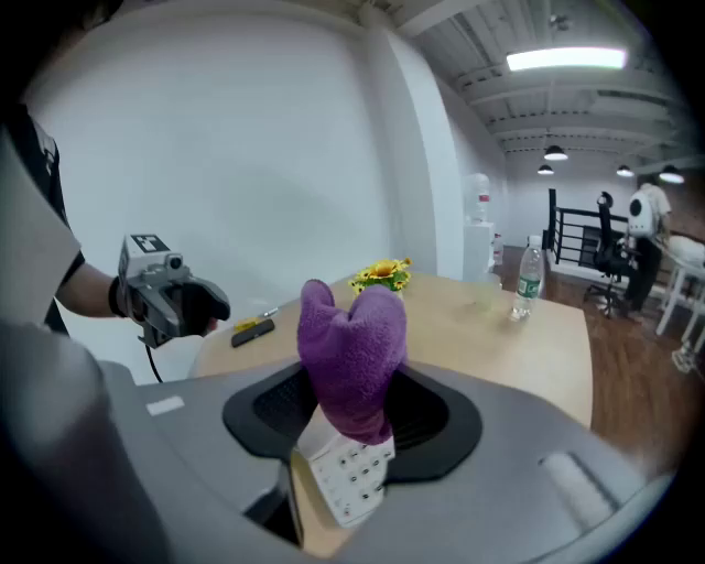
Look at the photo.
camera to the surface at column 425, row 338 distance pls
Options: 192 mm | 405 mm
405 mm
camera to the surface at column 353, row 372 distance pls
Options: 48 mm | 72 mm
72 mm
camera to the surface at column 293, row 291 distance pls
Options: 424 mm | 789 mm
789 mm
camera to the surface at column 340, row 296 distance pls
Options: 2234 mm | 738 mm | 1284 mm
738 mm
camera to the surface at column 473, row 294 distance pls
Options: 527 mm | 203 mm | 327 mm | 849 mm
527 mm
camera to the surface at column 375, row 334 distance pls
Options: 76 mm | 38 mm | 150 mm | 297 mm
76 mm
